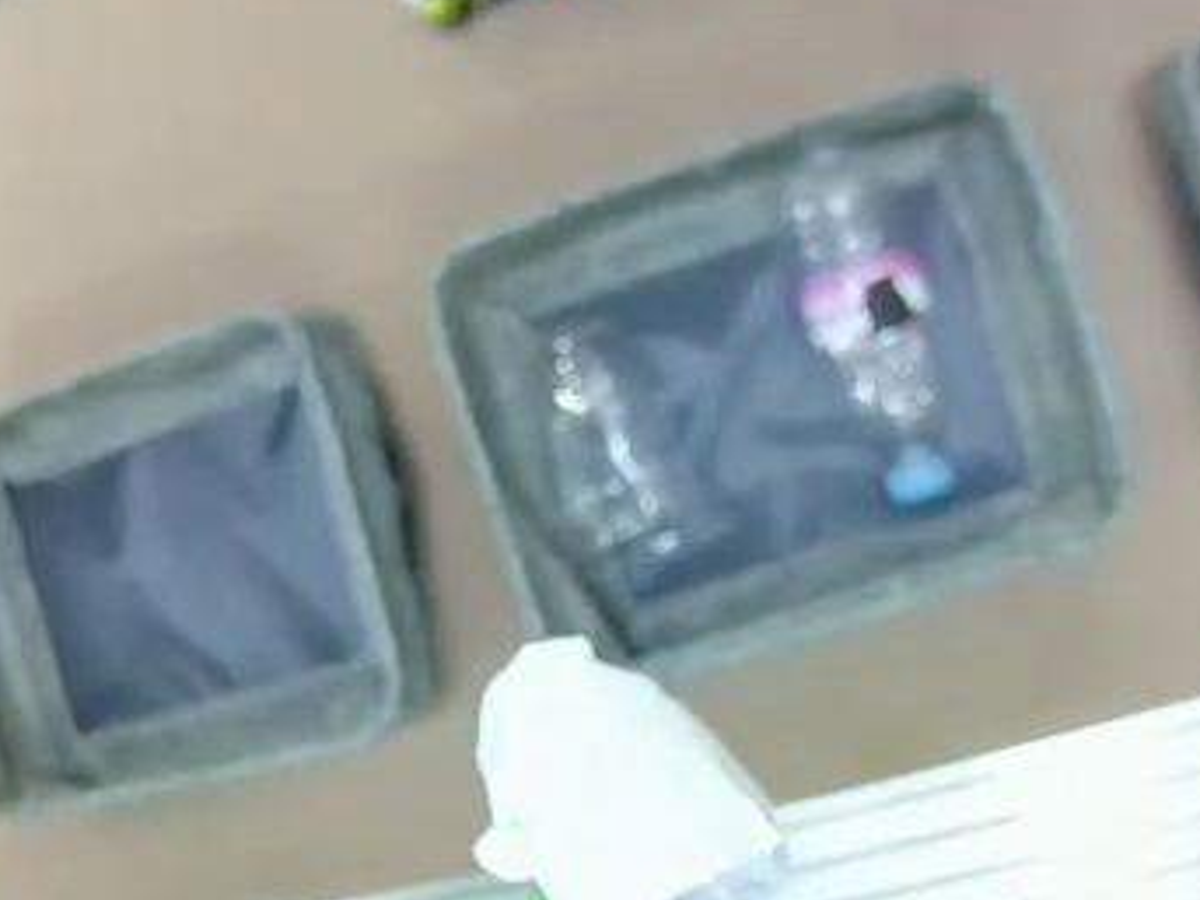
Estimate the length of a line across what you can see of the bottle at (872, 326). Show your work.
True span: about 5.1 cm
Endpoints: (810, 336), (917, 319)
Span in the image = sqrt((917 - 810)^2 + (336 - 319)^2) = 108 px
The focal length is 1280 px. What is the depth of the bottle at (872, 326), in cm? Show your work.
Depth = focal length * true span / span in the image = 1280 * 5.1 / 108 = 60.4 cm
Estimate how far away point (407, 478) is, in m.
0.681
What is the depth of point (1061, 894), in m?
0.782
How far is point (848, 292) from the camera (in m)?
0.566
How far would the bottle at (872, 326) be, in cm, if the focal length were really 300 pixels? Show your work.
Depth = focal length * true span / span in the image = 300 * 5.1 / 108 = 14.2 cm
